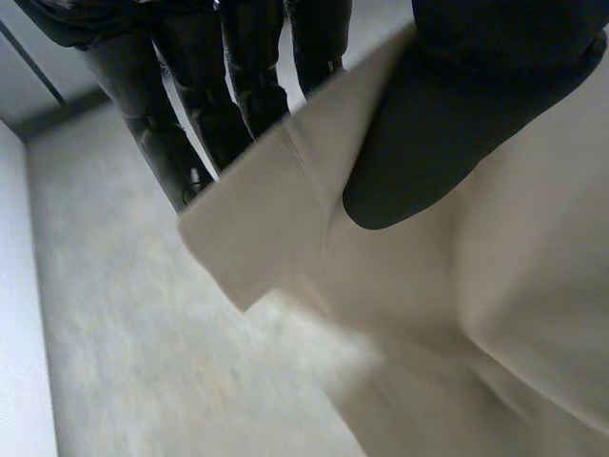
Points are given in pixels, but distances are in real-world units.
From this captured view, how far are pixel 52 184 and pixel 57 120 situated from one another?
268mm

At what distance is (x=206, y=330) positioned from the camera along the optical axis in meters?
0.62

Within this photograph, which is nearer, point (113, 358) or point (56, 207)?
point (113, 358)

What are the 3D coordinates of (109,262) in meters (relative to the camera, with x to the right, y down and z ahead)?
(-0.395, 0.062, 0.750)

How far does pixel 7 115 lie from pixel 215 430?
1.04 metres

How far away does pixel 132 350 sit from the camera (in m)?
0.63

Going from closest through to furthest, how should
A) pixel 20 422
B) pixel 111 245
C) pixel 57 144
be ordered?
pixel 20 422
pixel 111 245
pixel 57 144

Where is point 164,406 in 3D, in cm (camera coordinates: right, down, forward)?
(-21.7, 26.8, 57.0)

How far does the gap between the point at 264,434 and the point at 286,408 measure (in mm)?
46

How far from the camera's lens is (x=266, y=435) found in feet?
1.68

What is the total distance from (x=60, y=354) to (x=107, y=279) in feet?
0.50

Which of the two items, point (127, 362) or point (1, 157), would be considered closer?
point (127, 362)

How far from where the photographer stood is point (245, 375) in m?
0.56

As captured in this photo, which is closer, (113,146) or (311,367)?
(311,367)

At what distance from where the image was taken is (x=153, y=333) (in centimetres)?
64.1

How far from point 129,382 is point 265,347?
235 mm

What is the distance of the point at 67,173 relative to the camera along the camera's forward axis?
0.93 metres

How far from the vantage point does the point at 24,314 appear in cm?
67.1

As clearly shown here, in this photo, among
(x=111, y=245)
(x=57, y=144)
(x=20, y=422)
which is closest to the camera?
(x=20, y=422)

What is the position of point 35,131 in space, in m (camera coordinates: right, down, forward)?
(-0.776, -0.287, 1.064)

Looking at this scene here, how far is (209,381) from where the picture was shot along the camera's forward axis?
0.57 metres

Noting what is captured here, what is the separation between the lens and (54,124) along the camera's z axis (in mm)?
1064

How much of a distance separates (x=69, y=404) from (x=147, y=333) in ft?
0.53
